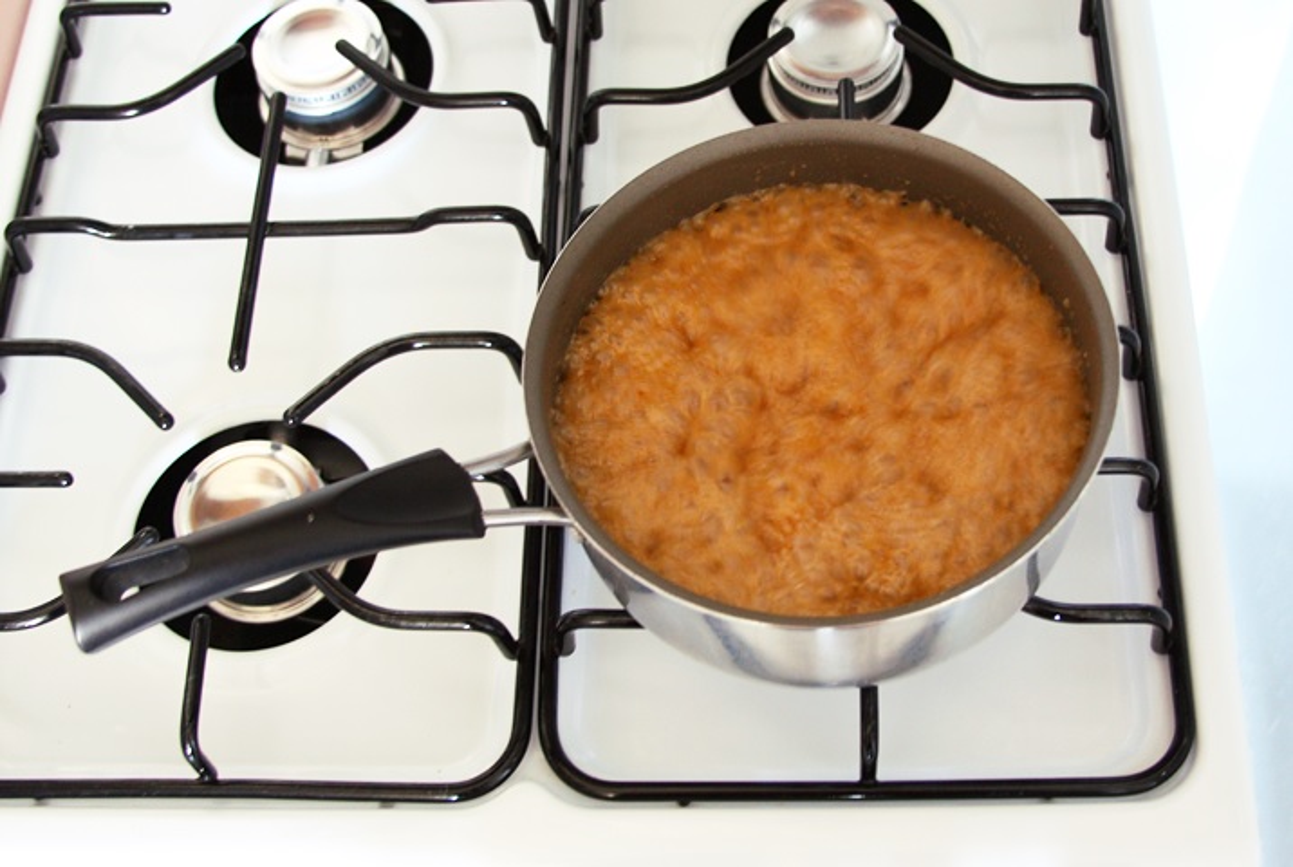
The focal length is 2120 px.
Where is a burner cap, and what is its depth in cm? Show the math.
Position in the image: (246, 495)
Edge pixels: (233, 443), (273, 622)
Span in pixels = sqrt((273 - 233)**2 + (622 - 443)**2) = 183 px
Actual span ~ 7.2 cm
Distance from the camera = focal length * actual span / span in pixels = 2120 * 7.2 / 183 = 83.4 cm
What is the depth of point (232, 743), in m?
0.804
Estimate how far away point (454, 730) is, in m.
0.800
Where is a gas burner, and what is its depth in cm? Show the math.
Position in the image: (242, 492)
Edge pixels: (244, 425), (268, 645)
Span in pixels = sqrt((268 - 244)**2 + (645 - 425)**2) = 221 px
Actual span ~ 8.7 cm
Distance from the camera = focal length * actual span / span in pixels = 2120 * 8.7 / 221 = 83.5 cm
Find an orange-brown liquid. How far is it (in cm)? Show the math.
Position in the image: (820, 401)
Edge pixels: (553, 412), (1084, 394)
Span in pixels = sqrt((1084 - 553)**2 + (412 - 394)**2) = 531 px
Actual span ~ 19.7 cm
Distance from the camera = focal length * actual span / span in pixels = 2120 * 19.7 / 531 = 78.7 cm
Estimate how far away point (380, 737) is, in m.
0.801
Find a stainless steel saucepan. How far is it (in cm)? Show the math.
Position in the image: (553, 324)
Edge pixels: (69, 613), (1102, 295)
Span in pixels = sqrt((1102 - 69)**2 + (613 - 295)**2) = 1081 px
Actual span ~ 37.0 cm
Distance from the camera = focal length * actual span / span in pixels = 2120 * 37.0 / 1081 = 72.6 cm
